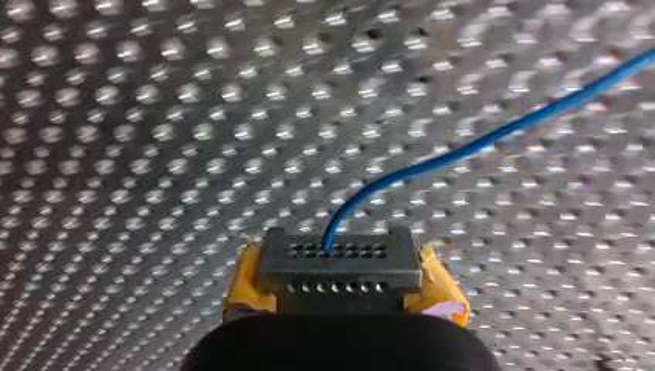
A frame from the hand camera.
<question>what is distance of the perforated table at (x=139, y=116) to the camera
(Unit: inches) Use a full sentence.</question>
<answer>Seen from the camera, the perforated table at (x=139, y=116) lies at a depth of 8.6 in.</answer>
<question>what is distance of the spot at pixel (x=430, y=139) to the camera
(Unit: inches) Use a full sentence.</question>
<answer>Seen from the camera, the spot at pixel (x=430, y=139) lies at a depth of 8.2 in.</answer>
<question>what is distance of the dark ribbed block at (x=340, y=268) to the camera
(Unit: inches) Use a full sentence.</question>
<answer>Seen from the camera, the dark ribbed block at (x=340, y=268) lies at a depth of 4.9 in.</answer>
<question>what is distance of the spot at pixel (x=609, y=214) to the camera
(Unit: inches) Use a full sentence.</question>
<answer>Seen from the camera, the spot at pixel (x=609, y=214) lies at a depth of 8.8 in.</answer>
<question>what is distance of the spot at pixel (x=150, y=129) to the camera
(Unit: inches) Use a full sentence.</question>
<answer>Seen from the camera, the spot at pixel (x=150, y=129) lies at a depth of 8.7 in.</answer>
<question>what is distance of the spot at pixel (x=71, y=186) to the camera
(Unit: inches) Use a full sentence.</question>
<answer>Seen from the camera, the spot at pixel (x=71, y=186) lies at a depth of 10.0 in.</answer>
